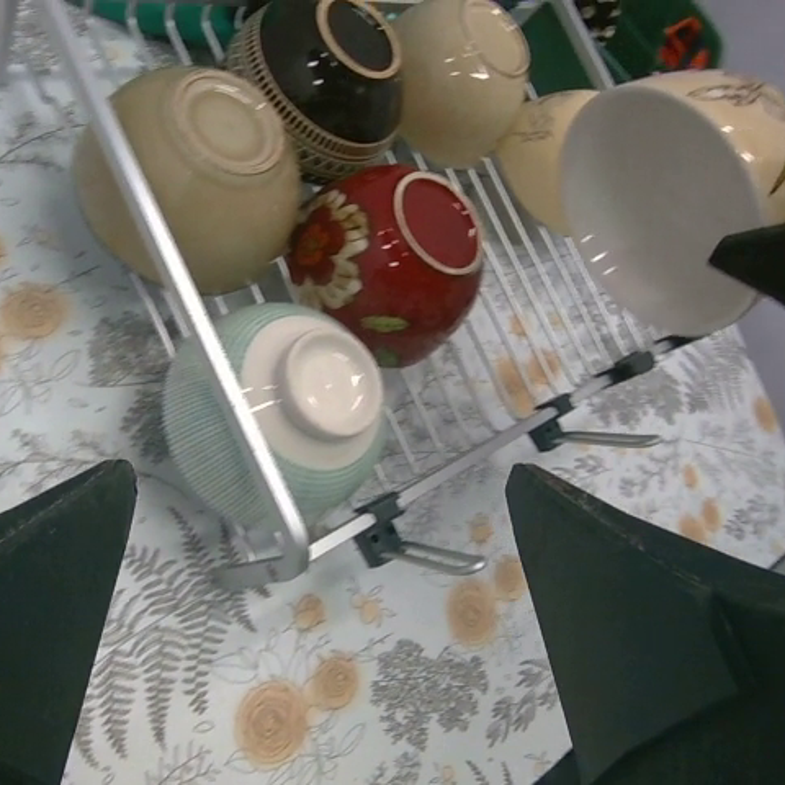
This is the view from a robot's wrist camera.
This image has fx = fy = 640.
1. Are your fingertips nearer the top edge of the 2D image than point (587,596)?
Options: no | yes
yes
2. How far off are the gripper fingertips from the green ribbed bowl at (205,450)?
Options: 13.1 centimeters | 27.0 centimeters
13.1 centimeters
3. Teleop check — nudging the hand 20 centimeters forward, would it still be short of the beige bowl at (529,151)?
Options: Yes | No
Yes
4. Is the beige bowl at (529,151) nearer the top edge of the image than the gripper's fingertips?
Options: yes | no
yes
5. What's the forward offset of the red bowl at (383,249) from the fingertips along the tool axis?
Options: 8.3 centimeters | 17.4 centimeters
17.4 centimeters
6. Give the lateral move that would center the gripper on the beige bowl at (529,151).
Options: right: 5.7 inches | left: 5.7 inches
right: 5.7 inches
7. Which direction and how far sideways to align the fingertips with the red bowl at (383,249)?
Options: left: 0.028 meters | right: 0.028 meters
right: 0.028 meters
